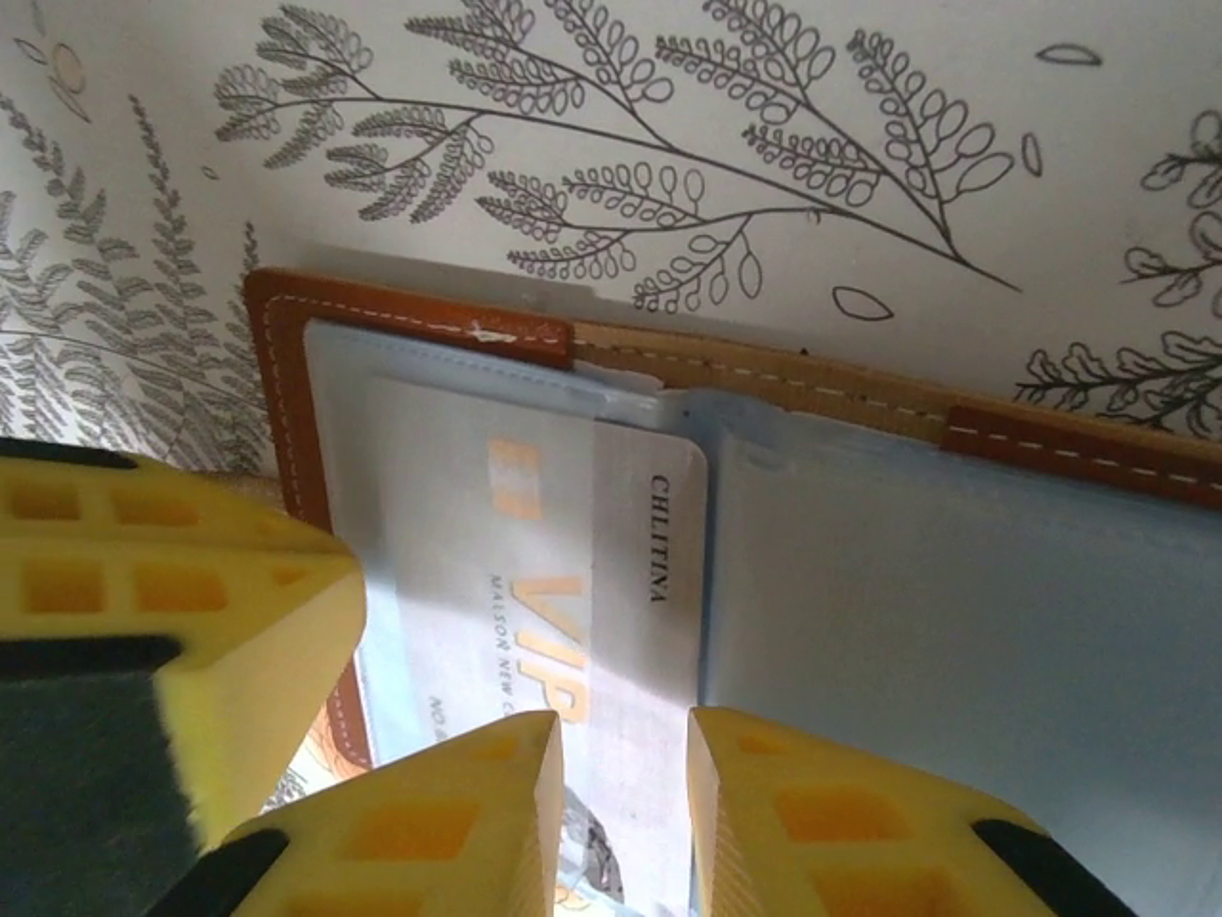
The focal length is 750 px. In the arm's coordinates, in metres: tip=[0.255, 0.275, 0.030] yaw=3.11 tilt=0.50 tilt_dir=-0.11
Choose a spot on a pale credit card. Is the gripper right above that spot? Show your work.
Pale credit card: pixel (575, 554)
Going straight down, the gripper lands at: (666, 684)
Gap right in the image ≈ -0.014 m
Gap up in the image ≈ 0.017 m
Image right, in the arm's axes = (cos(yaw), sin(yaw)) = (cos(3.11), sin(3.11)) = (-1.000, 0.032)
Image up, in the arm's axes = (-sin(yaw), cos(yaw)) = (-0.032, -1.000)
Move = gap right × image right + gap up × image up = -0.014 × (-1.000, 0.032) + 0.017 × (-0.032, -1.000) = (0.013, -0.017) m
Target = tip + move = (0.255, 0.275) + (0.013, -0.017) = (0.268, 0.258) m
Distance to move = √(0.013² + (-0.017)²) = 0.021 m
Lined up (within 0.02 m)? 0.021 ≥ 0.02, so no
